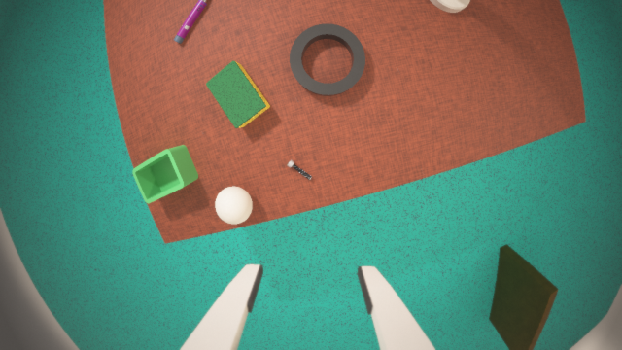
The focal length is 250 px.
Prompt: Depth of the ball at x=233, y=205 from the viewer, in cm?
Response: 35.4 cm from the camera.

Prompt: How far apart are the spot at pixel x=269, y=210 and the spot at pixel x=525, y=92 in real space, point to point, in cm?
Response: 54.7 cm or so.

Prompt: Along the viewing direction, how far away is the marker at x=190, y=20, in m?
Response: Approximately 0.326 m.

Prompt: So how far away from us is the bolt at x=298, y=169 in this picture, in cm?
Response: It's 38.6 cm away.

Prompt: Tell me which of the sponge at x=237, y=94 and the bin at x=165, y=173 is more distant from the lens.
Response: Looks like the bin.

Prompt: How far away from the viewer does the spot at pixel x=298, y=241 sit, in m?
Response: Somewhere near 1.198 m.

